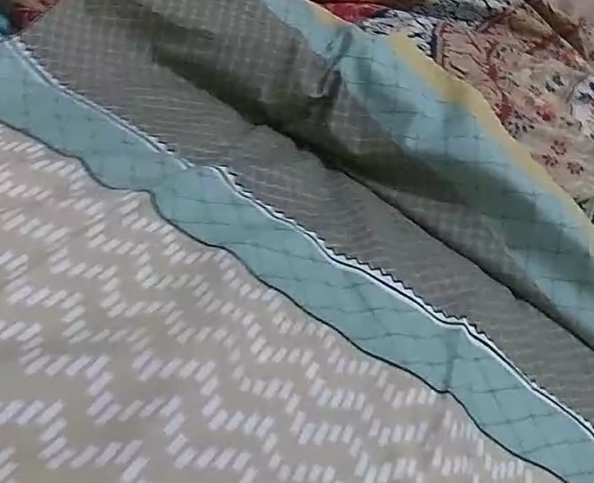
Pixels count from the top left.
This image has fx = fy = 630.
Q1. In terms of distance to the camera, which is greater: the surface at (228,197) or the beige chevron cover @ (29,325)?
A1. surface at (228,197)

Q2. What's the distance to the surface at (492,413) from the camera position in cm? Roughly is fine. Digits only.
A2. 40

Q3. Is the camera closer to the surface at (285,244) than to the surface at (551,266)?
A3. yep

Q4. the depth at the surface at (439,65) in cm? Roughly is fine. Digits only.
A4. 64

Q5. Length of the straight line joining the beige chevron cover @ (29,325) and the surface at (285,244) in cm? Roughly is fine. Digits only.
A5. 21

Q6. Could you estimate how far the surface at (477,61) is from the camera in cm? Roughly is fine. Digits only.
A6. 68

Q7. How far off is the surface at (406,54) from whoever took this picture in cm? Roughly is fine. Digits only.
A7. 60

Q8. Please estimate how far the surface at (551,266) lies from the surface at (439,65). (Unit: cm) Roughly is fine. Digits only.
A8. 25

